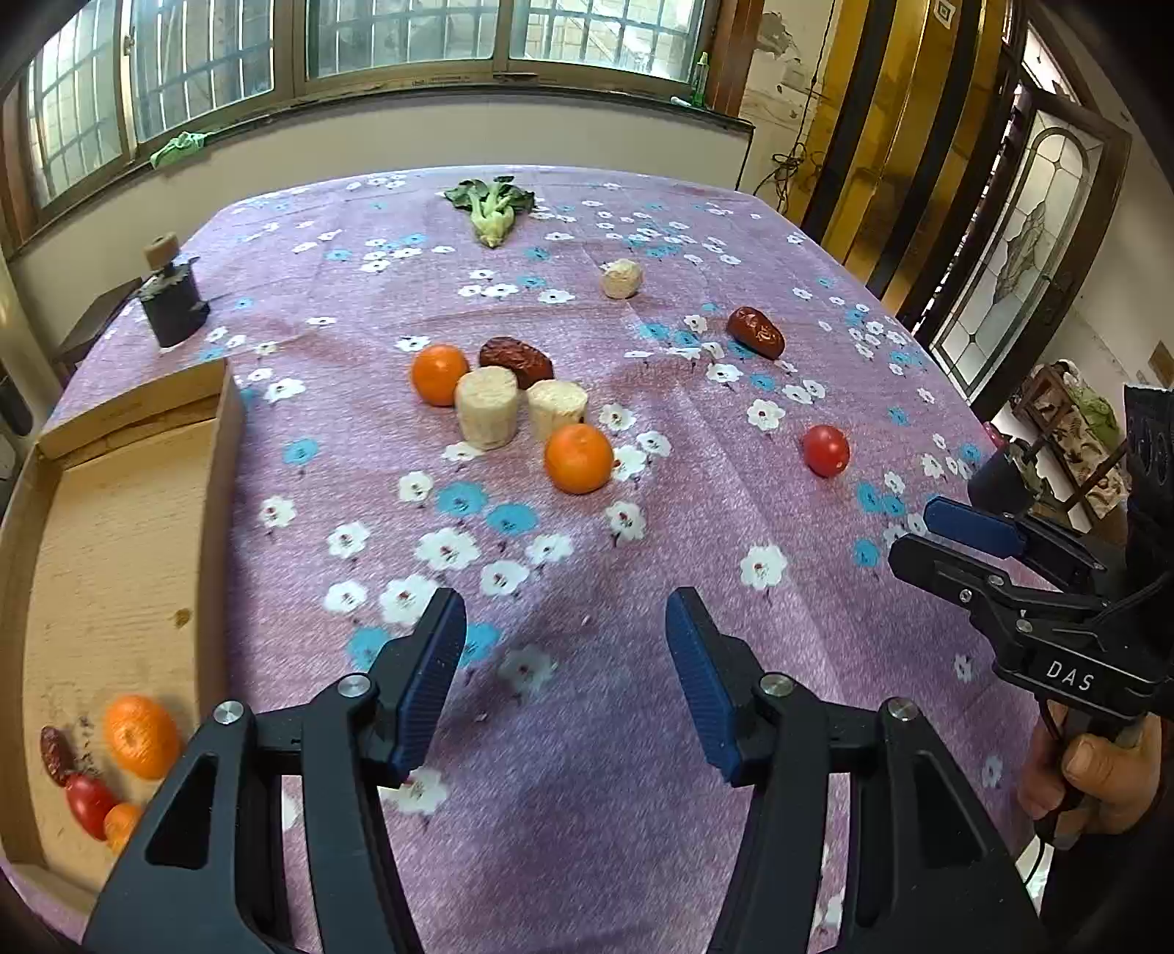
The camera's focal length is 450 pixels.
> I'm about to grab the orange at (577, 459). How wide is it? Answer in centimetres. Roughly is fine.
Approx. 3 centimetres.
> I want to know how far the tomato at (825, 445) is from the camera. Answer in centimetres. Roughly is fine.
Approx. 24 centimetres.
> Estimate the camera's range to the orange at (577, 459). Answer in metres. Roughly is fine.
Approx. 0.21 metres.
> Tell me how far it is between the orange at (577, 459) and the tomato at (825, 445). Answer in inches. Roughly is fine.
Approx. 6 inches.
